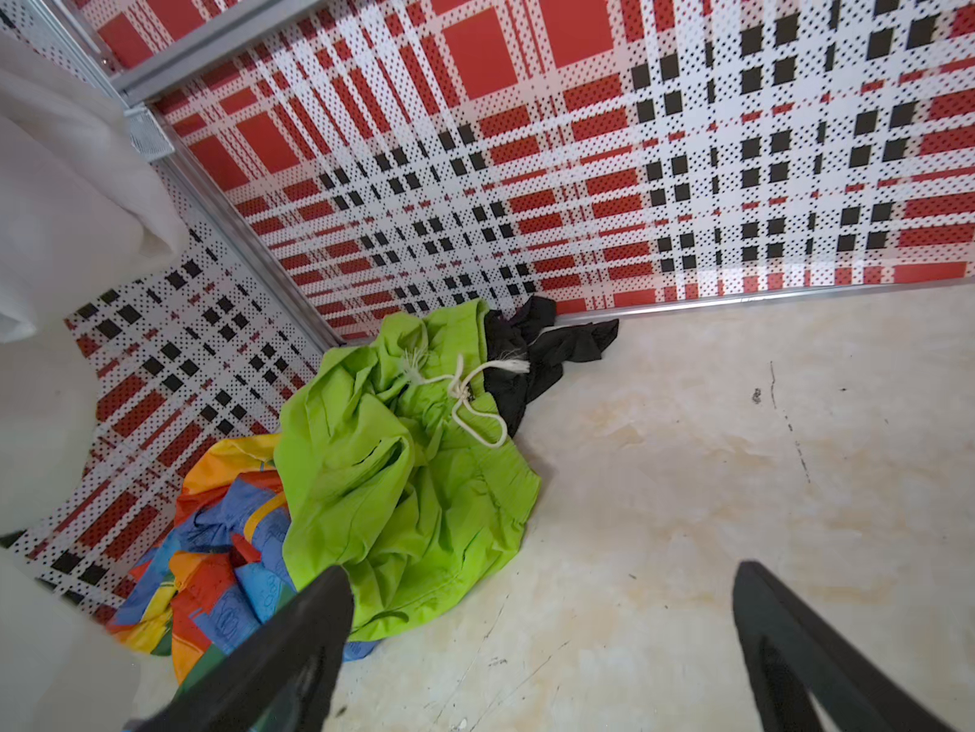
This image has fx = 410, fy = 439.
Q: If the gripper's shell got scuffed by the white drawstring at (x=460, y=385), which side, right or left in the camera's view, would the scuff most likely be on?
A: Left
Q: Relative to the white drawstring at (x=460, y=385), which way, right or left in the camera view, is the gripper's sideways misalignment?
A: Right
